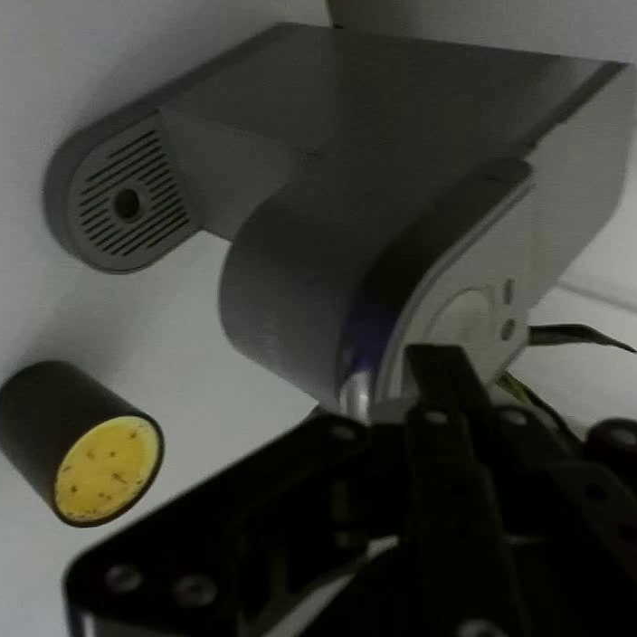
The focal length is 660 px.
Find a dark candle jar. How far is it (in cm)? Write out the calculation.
Position in the image: (58, 423)
Endpoints: (20, 370), (135, 502)
Size in the image = sqrt((135 - 20)**2 + (502 - 370)**2) = 175 px
Physical size ~ 12.4 cm
Distance from the camera = focal length * physical size / size in the image = 660 * 12.4 / 175 = 46.8 cm
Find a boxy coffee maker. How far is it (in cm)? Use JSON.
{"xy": [367, 166], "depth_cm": 36.6}
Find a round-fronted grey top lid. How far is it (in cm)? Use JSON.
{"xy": [465, 312], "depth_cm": 33.4}
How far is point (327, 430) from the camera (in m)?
0.12
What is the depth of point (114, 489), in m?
0.45
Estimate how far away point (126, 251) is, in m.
0.47
